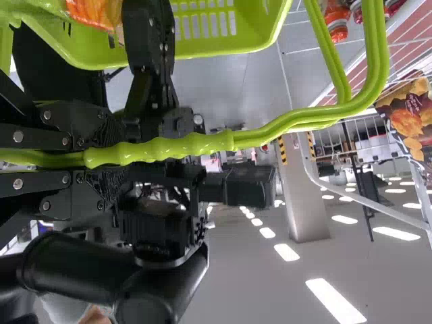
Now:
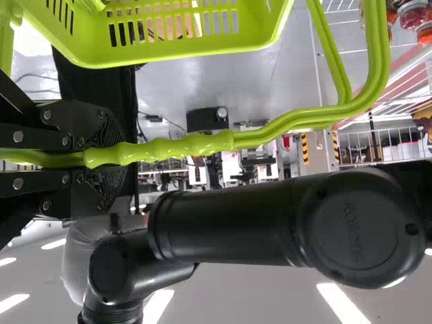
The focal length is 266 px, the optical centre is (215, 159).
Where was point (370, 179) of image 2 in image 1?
moved
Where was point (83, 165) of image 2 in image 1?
on the gripper
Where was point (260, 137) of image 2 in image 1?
moved
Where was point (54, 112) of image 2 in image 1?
on the gripper
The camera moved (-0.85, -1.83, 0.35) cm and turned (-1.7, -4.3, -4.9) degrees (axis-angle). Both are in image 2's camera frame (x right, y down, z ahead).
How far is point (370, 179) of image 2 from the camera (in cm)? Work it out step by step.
In image 1: it moved, so can't triangulate
Estimated depth ≈ 18.5 cm
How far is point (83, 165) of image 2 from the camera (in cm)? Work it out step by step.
In image 1: it moves with the camera, so can't triangulate
Estimated depth ≈ 18.0 cm
